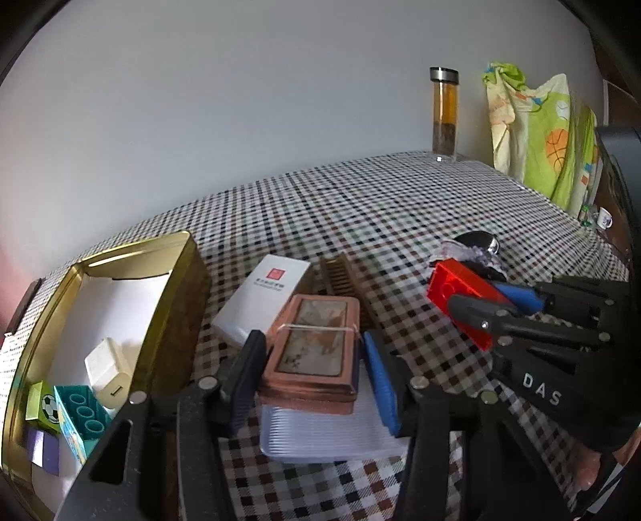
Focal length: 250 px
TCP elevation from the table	27 millimetres.
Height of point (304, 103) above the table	124 millimetres.
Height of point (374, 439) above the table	20 millimetres.
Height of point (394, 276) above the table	0 millimetres.
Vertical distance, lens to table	140 millimetres.
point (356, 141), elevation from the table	38 millimetres.
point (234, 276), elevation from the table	0 millimetres.
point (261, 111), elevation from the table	122 millimetres.
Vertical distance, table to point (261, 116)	113 millimetres.
